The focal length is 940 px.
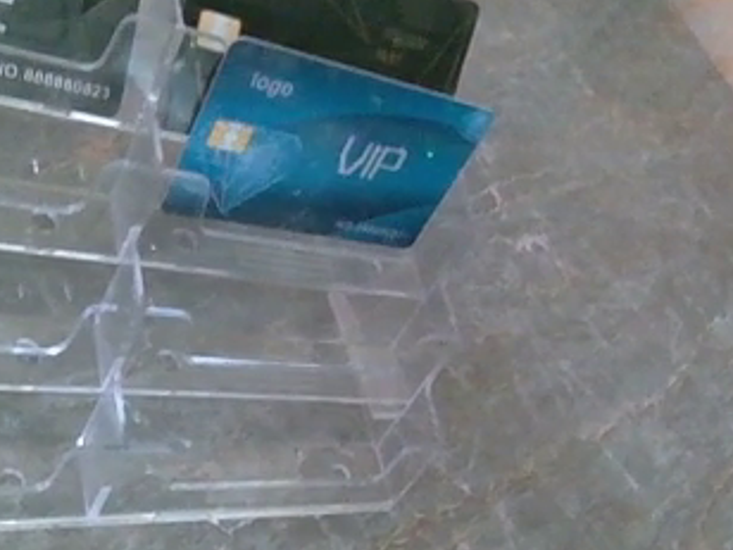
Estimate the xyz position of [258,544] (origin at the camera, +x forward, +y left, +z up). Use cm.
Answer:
(26.1, 3.0, -7.6)

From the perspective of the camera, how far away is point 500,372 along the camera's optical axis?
365 millimetres

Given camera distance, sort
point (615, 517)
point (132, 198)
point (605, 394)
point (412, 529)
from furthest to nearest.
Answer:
point (605, 394) > point (615, 517) > point (412, 529) > point (132, 198)

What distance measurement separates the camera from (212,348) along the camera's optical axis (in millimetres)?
294

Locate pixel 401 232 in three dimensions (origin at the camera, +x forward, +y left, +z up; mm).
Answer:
(295, -11, 13)

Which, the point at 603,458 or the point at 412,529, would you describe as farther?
the point at 603,458

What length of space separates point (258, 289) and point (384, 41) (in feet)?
0.324

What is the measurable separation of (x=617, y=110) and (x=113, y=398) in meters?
0.415

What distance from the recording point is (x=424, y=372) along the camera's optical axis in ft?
1.120

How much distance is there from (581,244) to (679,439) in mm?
108

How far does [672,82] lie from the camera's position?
668mm

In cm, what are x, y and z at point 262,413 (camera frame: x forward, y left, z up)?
(29.0, 3.2, -4.3)

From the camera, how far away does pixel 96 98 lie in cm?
23.3

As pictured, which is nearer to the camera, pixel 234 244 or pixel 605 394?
pixel 234 244

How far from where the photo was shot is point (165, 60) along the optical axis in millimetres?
235

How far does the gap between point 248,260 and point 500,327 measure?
0.461ft

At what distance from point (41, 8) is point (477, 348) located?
209 millimetres

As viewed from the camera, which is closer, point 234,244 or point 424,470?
point 234,244

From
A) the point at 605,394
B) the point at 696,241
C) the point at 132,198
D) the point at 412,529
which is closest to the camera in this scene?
the point at 132,198

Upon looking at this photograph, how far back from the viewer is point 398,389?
32.8cm

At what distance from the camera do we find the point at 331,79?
0.244 m

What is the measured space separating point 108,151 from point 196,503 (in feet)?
0.322

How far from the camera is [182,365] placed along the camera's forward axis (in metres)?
0.284
